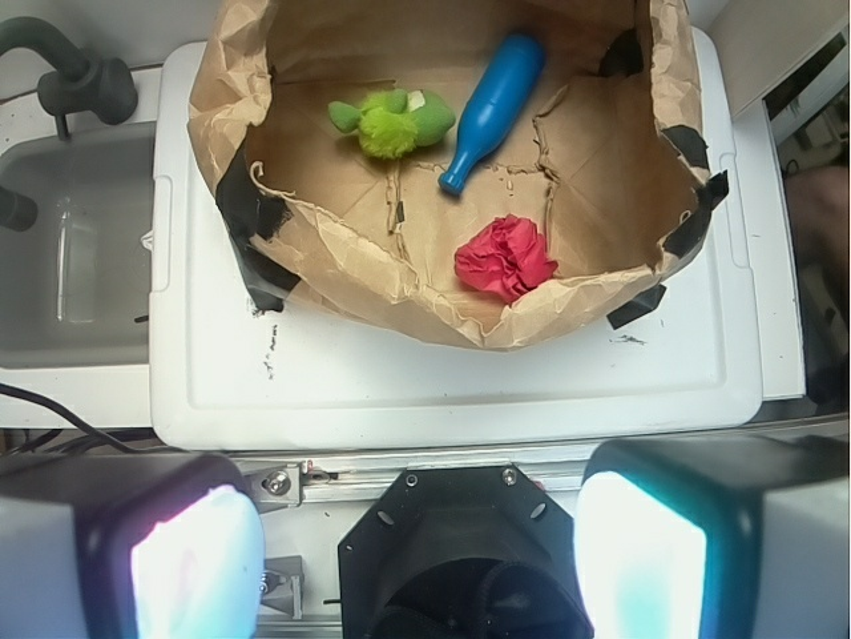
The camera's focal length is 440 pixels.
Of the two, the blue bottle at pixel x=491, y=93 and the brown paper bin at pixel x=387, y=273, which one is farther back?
the blue bottle
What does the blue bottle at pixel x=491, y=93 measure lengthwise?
about 11.8 centimeters
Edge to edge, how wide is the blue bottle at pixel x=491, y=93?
about 3.5 centimeters
